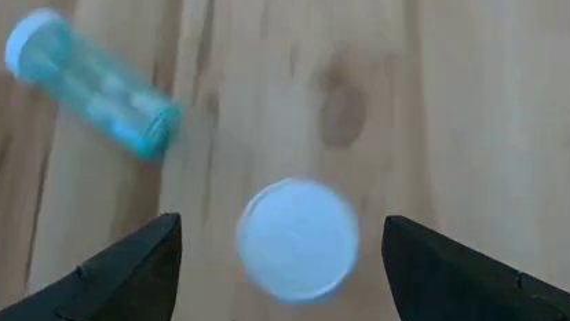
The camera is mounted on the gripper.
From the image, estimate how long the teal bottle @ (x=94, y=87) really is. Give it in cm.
7cm
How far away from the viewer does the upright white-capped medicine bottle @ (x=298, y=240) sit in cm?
10cm
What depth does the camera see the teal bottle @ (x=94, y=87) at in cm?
16cm
